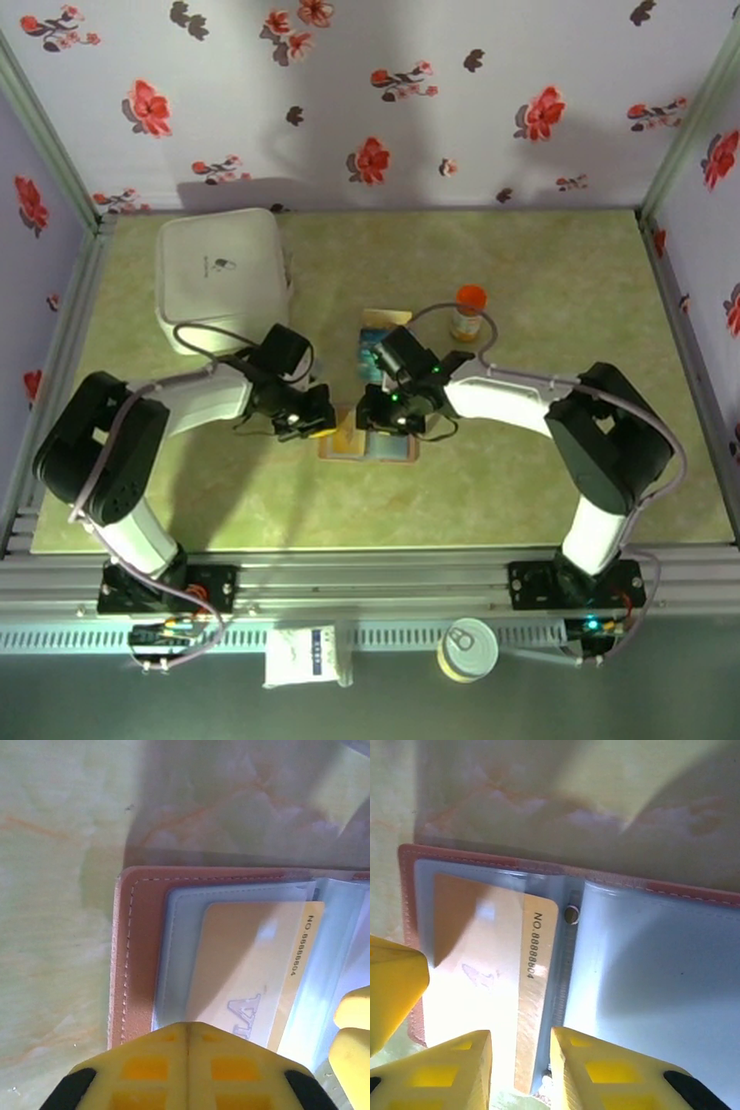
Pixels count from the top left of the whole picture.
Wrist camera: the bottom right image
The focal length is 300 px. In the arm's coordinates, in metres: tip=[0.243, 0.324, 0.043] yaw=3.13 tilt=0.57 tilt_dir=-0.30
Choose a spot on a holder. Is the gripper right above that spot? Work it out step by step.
Holder: at (408, 886)
Where the gripper would land: (554, 1005)
Offset right in the picture: about -0.073 m
Offset up in the picture: about 0.041 m
Picture right, in the arm's axes = (cos(yaw), sin(yaw)) = (cos(3.13), sin(3.13)) = (-1.000, 0.012)
Picture up, in the arm's axes = (-sin(yaw), cos(yaw)) = (-0.012, -1.000)
Move = offset right * picture right + offset up * picture up = -0.073 * (-1.000, 0.012) + 0.041 * (-0.012, -1.000) = (0.073, -0.042) m
Goal = tip + move = (0.243, 0.324) + (0.073, -0.042) = (0.316, 0.282) m
Length of the move = sqrt(0.073^2 + (-0.042)^2) = 0.084 m
Lined up (within 0.02 m)? 0.084 >= 0.02, so no
